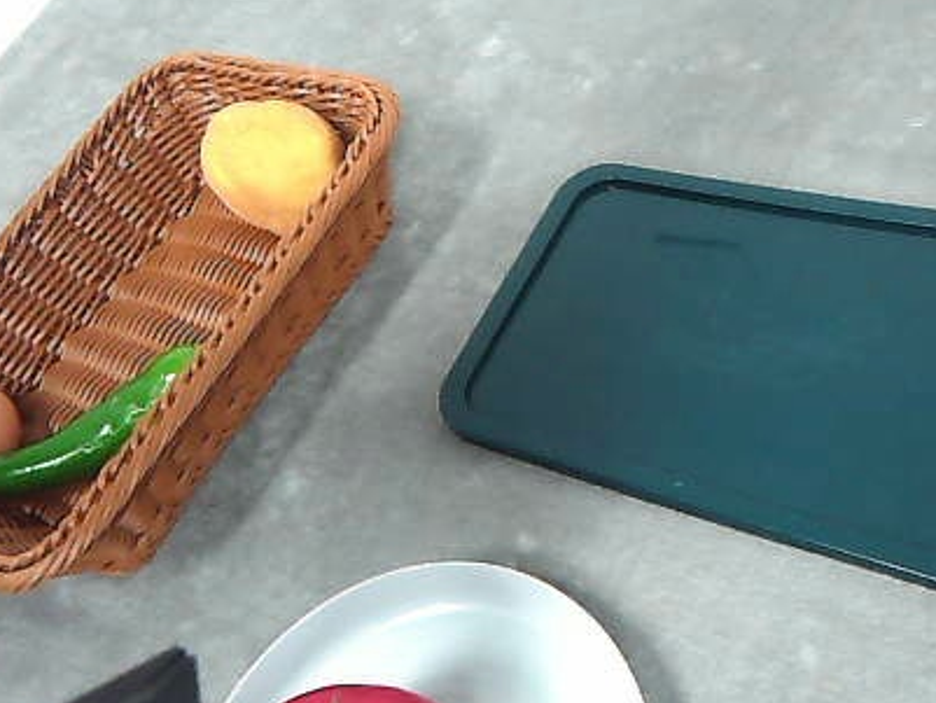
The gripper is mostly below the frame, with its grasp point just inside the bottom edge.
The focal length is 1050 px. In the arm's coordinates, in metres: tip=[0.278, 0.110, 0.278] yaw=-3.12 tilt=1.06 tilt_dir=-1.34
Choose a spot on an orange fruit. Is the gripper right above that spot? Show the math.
Orange fruit: at (269, 159)
Spot straight below the gripper: below the picture
Error right in the picture ≈ -0.218 m
Error up in the picture ≈ 0.361 m
Picture right, in the arm's axes = (cos(yaw), sin(yaw)) = (cos(-3.12), sin(-3.12)) = (-1.000, -0.022)
Picture up, in the arm's axes = (-sin(yaw), cos(yaw)) = (0.022, -1.000)
Move = error right * picture right + error up * picture up = -0.218 * (-1.000, -0.022) + 0.361 * (0.022, -1.000) = (0.226, -0.356) m
Target = tip + move = (0.278, 0.110) + (0.226, -0.356) = (0.504, -0.246) m
Distance to move = sqrt(0.226^2 + (-0.356)^2) = 0.422 m
Lined up (within 0.02 m)? 0.422 >= 0.02, so no
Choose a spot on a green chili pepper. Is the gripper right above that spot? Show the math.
Green chili pepper: at (57, 442)
Spot straight below the gripper: below the picture
Error right in the picture ≈ -0.330 m
Error up in the picture ≈ 0.241 m
Picture right, in the arm's axes = (cos(yaw), sin(yaw)) = (cos(-3.12), sin(-3.12)) = (-1.000, -0.022)
Picture up, in the arm's axes = (-sin(yaw), cos(yaw)) = (0.022, -1.000)
Move = error right * picture right + error up * picture up = -0.330 * (-1.000, -0.022) + 0.241 * (0.022, -1.000) = (0.335, -0.234) m
Target = tip + move = (0.278, 0.110) + (0.335, -0.234) = (0.613, -0.124) m
Distance to move = sqrt(0.335^2 + (-0.234)^2) = 0.409 m
Lined up (within 0.02 m)? 0.409 >= 0.02, so no
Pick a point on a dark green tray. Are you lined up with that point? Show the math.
Dark green tray: at (801, 370)
Spot straight below the gripper: below the picture
Error right in the picture ≈ 0.010 m
Error up in the picture ≈ 0.229 m
Picture right, in the arm's axes = (cos(yaw), sin(yaw)) = (cos(-3.12), sin(-3.12)) = (-1.000, -0.022)
Picture up, in the arm's axes = (-sin(yaw), cos(yaw)) = (0.022, -1.000)
Move = error right * picture right + error up * picture up = 0.010 * (-1.000, -0.022) + 0.229 * (0.022, -1.000) = (-0.005, -0.229) m
Target = tip + move = (0.278, 0.110) + (-0.005, -0.229) = (0.273, -0.119) m
Distance to move = sqrt((-0.005)^2 + (-0.229)^2) = 0.229 m
Lined up (within 0.02 m)? 0.229 >= 0.02, so no
